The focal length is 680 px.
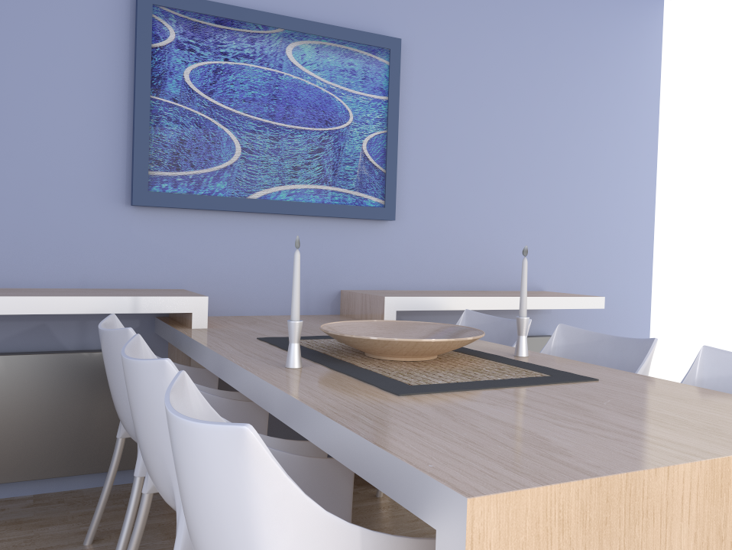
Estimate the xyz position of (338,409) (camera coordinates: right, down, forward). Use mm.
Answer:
(-54, 263, 1326)

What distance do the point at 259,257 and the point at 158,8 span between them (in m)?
1.14

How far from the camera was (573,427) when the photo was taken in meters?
1.24

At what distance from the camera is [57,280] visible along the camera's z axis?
2.77m

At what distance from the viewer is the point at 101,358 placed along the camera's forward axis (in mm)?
2786

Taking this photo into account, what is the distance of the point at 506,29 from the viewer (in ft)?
12.2

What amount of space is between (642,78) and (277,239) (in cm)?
260

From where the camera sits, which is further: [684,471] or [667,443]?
[667,443]

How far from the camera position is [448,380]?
1.66 metres

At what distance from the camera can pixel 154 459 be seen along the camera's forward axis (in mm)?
1514

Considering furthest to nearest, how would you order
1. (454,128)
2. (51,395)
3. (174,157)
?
1. (454,128)
2. (174,157)
3. (51,395)

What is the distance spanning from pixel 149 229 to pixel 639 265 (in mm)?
2983

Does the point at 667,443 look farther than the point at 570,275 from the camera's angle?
No

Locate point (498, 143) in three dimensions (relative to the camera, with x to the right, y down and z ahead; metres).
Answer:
(0.73, -0.73, 3.74)

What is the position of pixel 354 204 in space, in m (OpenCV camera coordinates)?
(-0.05, -0.34, 3.28)

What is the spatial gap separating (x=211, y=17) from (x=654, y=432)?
2.51m

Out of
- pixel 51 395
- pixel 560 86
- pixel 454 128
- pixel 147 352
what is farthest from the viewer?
pixel 560 86

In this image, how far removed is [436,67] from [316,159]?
88cm

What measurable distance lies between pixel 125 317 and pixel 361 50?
1.65m

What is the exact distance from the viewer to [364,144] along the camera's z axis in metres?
3.29

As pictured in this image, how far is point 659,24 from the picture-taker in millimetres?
4254

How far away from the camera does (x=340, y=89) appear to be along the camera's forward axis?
127 inches

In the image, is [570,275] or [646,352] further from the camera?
[570,275]
